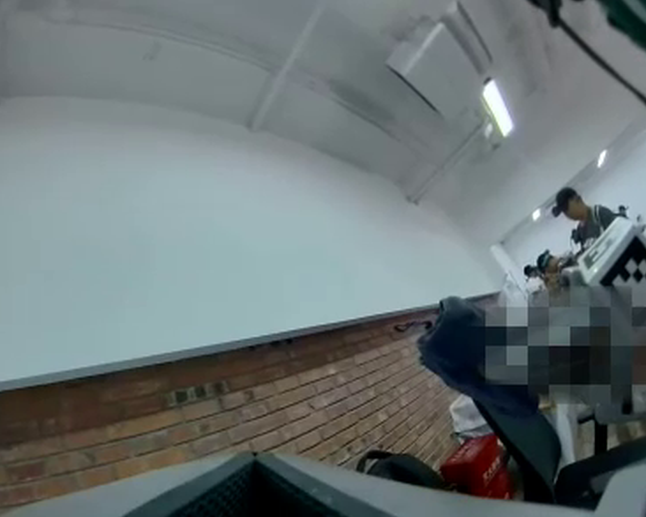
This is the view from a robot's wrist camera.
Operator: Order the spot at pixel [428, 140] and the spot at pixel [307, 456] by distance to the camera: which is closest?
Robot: The spot at pixel [307, 456] is closest.
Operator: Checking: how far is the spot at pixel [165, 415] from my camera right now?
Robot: Estimated at 57.7 cm.
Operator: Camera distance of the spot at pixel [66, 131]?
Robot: That's 82.8 cm.
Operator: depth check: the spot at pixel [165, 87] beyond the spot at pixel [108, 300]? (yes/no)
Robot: yes
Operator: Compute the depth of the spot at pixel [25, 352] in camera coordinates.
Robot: Approximately 33.5 cm.
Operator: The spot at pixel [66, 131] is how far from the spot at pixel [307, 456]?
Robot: Looks like 169.2 cm.
